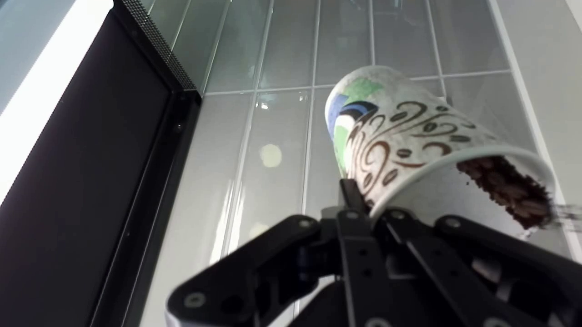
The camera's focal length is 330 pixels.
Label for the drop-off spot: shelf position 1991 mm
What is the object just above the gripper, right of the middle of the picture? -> It is a paper cup decorated with brown swirls and coffee bean shapes.
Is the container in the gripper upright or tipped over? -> It is tipped over, with its open end angled down to the right.
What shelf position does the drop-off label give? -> The label gives a shelf position of 1991 mm.
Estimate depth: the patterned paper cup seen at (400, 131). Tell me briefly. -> Looks like 138 millimeters.
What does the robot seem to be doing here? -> It seems to be tilting a cup to pour out the dark brown bits inside it.
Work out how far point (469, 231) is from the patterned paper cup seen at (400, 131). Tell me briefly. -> Somewhere around 46 millimeters.
